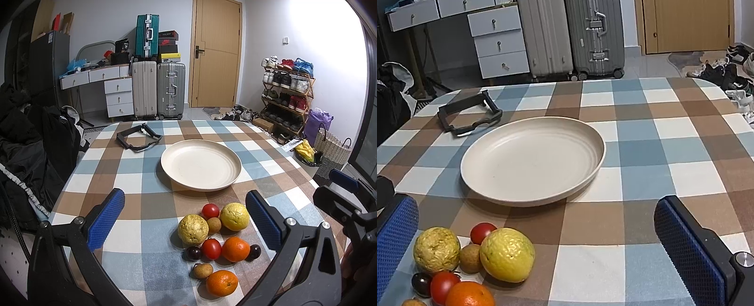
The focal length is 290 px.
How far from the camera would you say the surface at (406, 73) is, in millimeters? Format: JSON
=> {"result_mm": 1063}
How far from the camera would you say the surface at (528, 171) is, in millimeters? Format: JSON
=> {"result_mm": 396}
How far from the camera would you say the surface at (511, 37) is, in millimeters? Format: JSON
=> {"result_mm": 1793}
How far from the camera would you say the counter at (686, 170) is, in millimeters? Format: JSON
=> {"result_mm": 358}
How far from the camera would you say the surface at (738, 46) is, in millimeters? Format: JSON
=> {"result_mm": 1933}
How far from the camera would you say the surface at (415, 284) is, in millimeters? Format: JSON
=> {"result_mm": 228}
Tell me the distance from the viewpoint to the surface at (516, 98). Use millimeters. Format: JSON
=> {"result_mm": 636}
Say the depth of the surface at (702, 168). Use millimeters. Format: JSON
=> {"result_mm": 355}
